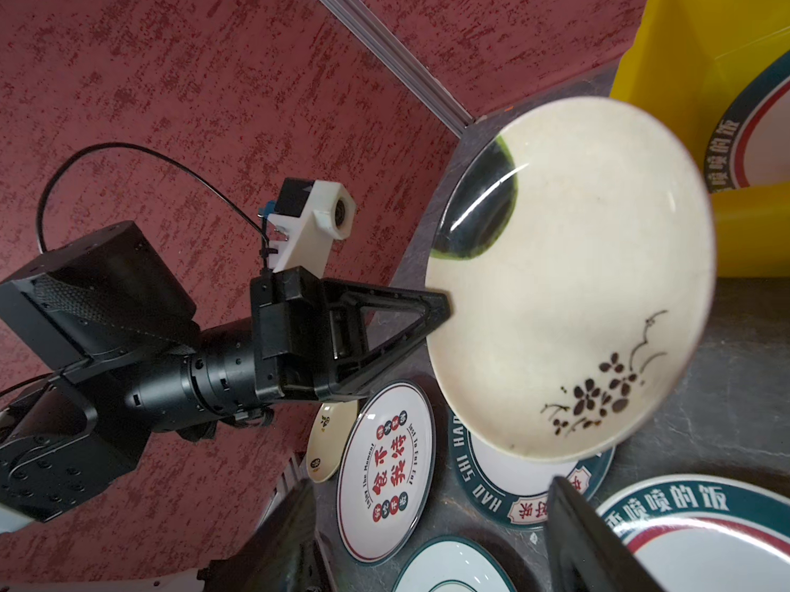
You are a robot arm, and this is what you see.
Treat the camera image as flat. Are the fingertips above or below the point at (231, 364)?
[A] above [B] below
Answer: [B] below
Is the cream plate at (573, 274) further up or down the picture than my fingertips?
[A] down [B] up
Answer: [B] up
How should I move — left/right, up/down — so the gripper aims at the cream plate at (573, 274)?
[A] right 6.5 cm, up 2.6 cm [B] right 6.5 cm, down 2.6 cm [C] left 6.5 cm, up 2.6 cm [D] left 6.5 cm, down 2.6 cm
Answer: [A] right 6.5 cm, up 2.6 cm
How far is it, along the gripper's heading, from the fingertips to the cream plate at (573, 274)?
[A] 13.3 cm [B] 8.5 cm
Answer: [B] 8.5 cm
